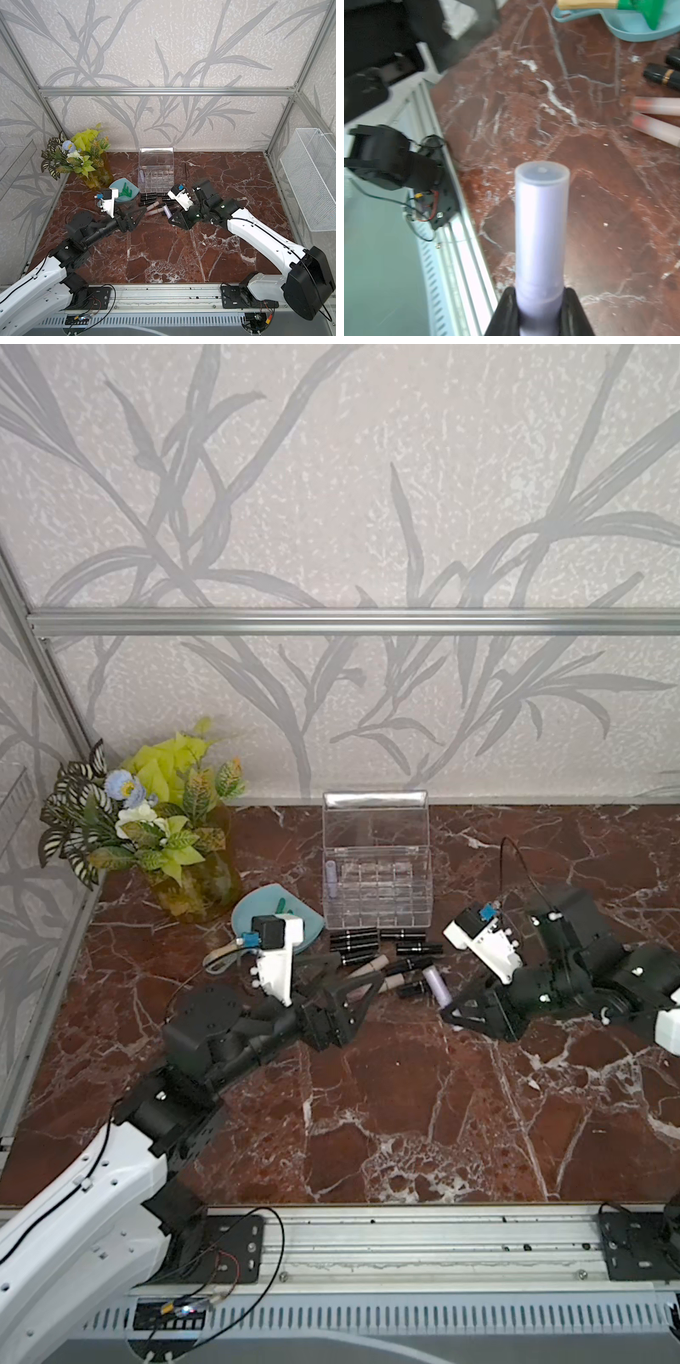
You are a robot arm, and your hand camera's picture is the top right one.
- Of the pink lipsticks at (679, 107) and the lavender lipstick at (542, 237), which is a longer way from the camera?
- the pink lipsticks
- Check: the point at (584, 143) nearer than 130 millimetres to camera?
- no
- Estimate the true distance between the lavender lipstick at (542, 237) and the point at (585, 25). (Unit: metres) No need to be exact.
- 0.41 metres
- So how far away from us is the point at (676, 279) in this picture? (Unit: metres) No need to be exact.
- 0.21 metres
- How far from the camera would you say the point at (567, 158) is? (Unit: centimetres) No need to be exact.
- 32 centimetres
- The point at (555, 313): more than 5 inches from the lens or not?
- no
